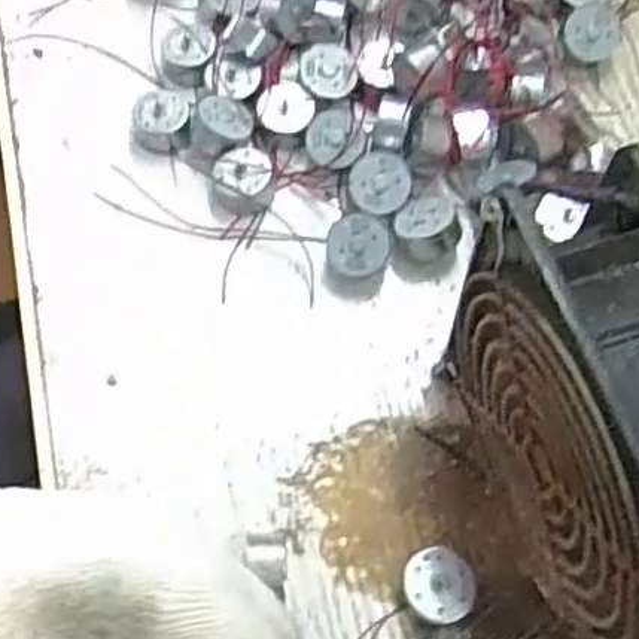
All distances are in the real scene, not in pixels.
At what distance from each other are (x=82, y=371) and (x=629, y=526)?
0.672ft

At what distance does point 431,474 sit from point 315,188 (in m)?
0.12

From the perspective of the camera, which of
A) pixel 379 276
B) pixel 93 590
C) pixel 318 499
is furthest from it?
pixel 379 276

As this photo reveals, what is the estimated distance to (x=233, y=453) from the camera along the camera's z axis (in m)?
0.32

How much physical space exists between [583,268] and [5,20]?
0.986ft

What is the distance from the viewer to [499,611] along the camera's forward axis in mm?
299

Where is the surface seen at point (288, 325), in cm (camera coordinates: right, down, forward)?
(-1.2, 0.2, 34.1)

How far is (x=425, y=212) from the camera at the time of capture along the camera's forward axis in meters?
0.34

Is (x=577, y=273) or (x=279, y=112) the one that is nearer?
(x=577, y=273)

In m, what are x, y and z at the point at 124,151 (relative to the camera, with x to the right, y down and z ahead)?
(-0.081, -0.070, 0.367)

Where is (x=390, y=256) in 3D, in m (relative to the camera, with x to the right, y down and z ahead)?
(0.027, -0.024, 0.344)

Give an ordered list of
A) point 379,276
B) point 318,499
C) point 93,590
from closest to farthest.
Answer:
point 93,590 < point 318,499 < point 379,276

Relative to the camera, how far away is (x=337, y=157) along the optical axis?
35.6cm

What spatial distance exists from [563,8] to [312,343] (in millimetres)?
184

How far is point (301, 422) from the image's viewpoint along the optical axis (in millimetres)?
324

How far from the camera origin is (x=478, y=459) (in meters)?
0.32

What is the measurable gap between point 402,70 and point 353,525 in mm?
180

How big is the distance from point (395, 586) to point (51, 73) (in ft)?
0.85

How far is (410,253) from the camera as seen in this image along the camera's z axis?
1.133ft

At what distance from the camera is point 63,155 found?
372mm

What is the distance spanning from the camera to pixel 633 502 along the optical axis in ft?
0.66

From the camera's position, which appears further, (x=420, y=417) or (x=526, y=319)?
(x=420, y=417)

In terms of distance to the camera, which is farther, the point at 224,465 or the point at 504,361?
the point at 224,465
